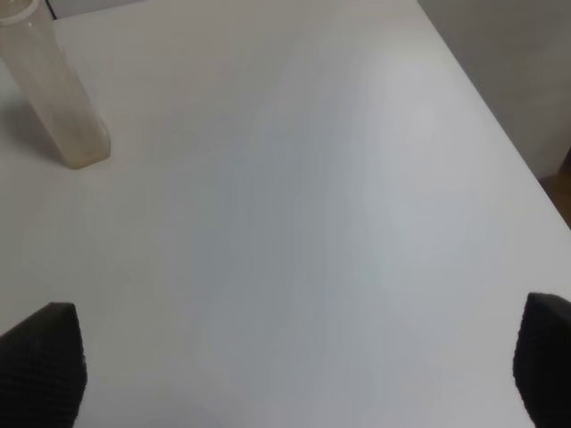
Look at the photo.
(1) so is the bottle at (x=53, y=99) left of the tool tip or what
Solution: Yes.
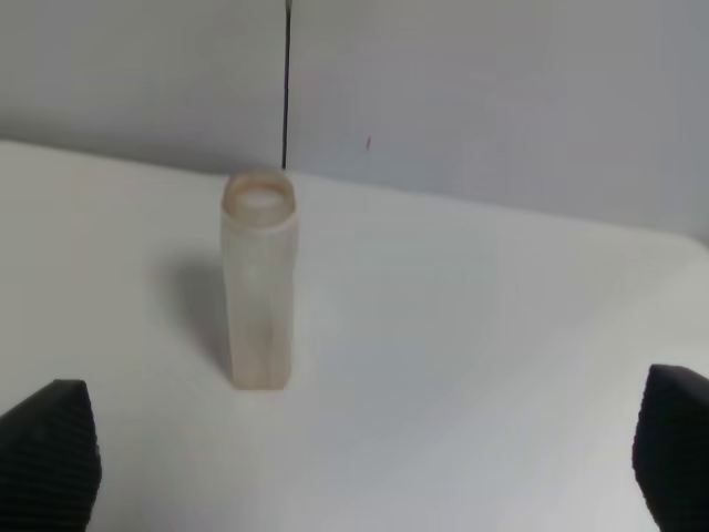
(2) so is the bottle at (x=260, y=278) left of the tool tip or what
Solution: Yes.
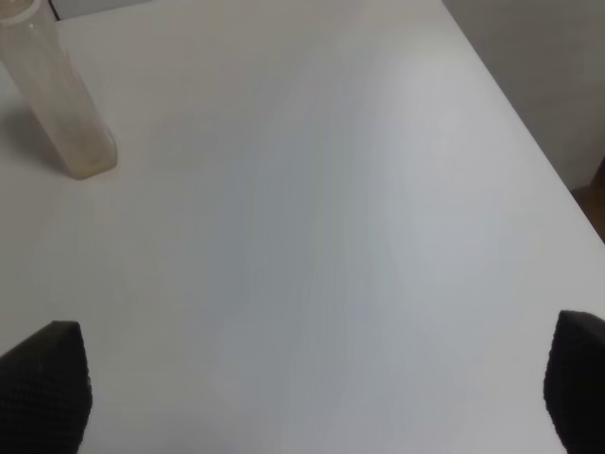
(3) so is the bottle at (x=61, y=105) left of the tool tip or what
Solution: Yes.
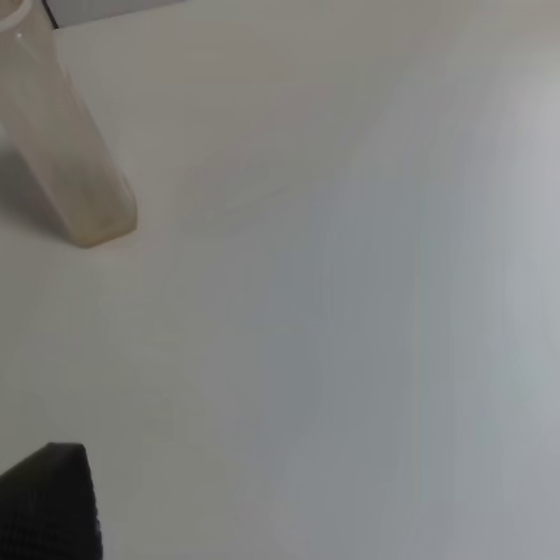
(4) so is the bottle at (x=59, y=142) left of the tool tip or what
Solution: Yes.
